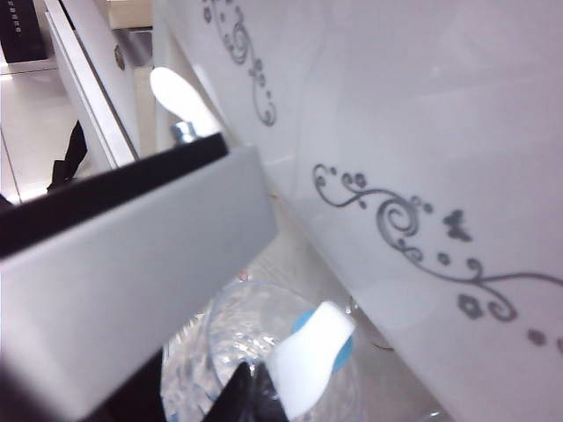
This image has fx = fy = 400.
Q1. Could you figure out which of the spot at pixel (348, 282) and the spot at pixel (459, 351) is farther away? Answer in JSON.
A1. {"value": "spot at pixel (348, 282)"}

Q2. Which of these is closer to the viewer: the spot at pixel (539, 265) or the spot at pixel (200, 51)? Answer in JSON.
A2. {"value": "spot at pixel (539, 265)"}

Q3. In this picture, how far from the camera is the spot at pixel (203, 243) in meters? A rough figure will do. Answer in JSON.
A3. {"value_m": 0.07}

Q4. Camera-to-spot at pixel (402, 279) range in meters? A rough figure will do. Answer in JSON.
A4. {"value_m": 0.11}

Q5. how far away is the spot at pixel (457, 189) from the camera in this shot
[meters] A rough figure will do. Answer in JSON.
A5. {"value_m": 0.09}

